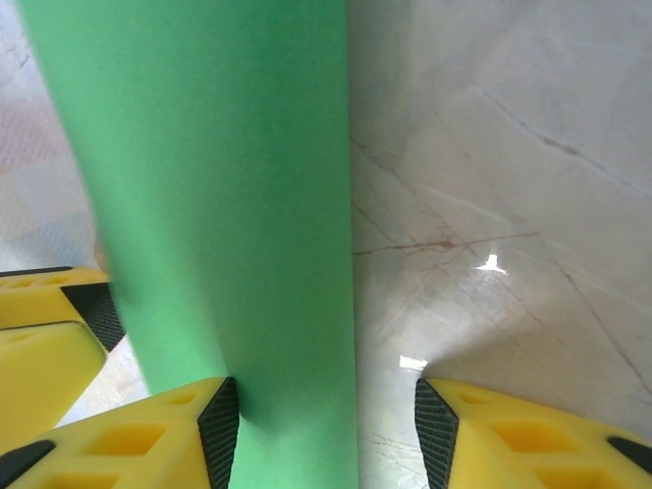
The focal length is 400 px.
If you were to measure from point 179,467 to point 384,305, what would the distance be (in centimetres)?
4.6

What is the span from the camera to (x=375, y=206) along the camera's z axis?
0.072 meters

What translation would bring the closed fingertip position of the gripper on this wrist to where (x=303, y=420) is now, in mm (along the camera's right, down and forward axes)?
(-6, 8, 6)

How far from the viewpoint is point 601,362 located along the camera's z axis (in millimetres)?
64

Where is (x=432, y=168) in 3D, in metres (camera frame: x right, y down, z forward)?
(0.017, -0.012, 0.063)

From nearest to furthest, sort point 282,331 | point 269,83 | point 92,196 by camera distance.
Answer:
point 269,83 < point 282,331 < point 92,196

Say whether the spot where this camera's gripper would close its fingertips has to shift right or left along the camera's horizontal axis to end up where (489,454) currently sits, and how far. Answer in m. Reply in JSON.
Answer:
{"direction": "right", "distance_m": 0.023}

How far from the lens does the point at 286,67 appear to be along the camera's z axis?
0.060 meters

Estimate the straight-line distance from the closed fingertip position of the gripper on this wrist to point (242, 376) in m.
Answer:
0.022

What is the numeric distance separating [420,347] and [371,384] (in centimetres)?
2.2

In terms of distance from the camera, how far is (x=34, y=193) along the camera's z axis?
0.150 m

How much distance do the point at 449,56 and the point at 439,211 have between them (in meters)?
0.023

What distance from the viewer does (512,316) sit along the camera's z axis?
0.068 m

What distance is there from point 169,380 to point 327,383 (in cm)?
6.5

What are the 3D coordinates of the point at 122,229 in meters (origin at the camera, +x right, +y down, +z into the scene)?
(-0.055, -0.004, 0.111)

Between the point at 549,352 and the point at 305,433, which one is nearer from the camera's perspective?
the point at 549,352

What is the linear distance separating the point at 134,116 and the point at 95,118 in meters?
0.018

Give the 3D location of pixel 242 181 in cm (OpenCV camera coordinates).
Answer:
(-1.4, -1.2, 7.4)

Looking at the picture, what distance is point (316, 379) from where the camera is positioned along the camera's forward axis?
0.304 feet

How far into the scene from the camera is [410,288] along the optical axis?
0.077m

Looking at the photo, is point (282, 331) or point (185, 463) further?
point (282, 331)

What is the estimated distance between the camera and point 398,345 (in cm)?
8.6

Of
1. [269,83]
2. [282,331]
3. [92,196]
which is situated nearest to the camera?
[269,83]

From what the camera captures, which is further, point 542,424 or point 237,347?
point 237,347

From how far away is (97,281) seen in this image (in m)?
0.137

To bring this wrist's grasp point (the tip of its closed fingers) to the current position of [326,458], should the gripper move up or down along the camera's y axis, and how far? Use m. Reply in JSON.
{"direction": "down", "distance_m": 0.022}
